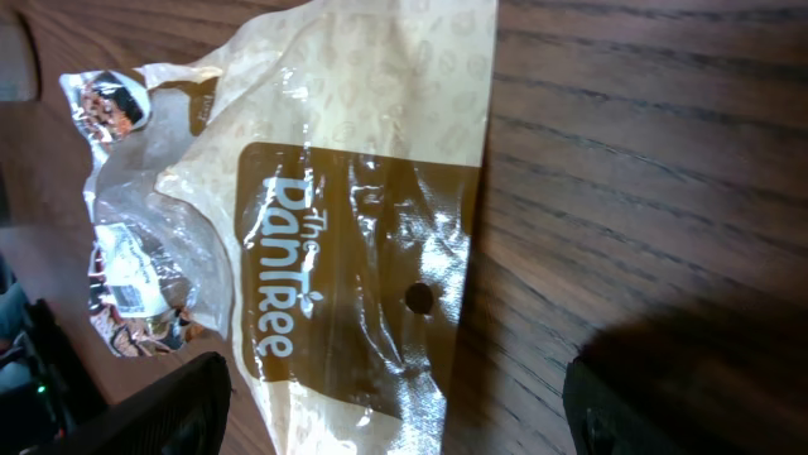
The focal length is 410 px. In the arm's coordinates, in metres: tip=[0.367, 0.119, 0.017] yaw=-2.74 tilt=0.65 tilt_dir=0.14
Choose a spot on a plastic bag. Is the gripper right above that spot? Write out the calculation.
Plastic bag: pixel (323, 172)
Spot straight below the gripper: (428, 352)
Gap right in the image ≈ -0.029 m
Gap up in the image ≈ 0.044 m
Image right, in the arm's axes = (cos(yaw), sin(yaw)) = (cos(-2.74), sin(-2.74)) = (-0.920, -0.391)
Image up, in the arm's axes = (-sin(yaw), cos(yaw)) = (0.391, -0.920)
Move = gap right * image right + gap up * image up = -0.029 * (-0.920, -0.391) + 0.044 * (0.391, -0.920) = (0.044, -0.029) m
Target = tip + move = (0.367, 0.119) + (0.044, -0.029) = (0.411, 0.090) m
Length of the move = sqrt(0.044^2 + (-0.029)^2) = 0.053 m
Lined up (within 0.02 m)? 0.053 >= 0.02, so no
